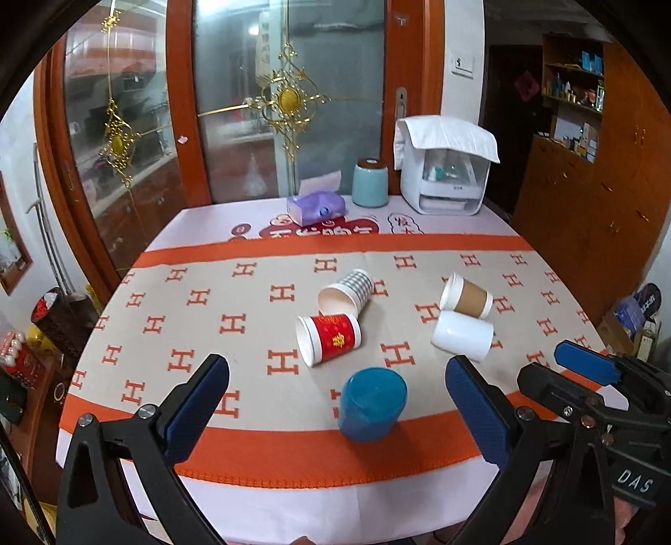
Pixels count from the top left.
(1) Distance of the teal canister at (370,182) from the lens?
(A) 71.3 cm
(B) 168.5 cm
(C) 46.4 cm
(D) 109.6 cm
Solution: (A)
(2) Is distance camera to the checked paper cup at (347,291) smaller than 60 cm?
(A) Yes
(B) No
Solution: (A)
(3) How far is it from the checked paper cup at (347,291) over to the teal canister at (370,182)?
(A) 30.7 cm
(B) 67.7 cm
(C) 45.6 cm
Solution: (C)
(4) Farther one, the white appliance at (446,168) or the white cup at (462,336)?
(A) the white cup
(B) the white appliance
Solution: (B)
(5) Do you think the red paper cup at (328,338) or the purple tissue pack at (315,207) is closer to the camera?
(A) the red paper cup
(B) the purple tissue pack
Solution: (A)
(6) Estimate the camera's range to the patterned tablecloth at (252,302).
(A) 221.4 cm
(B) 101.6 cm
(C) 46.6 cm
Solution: (C)
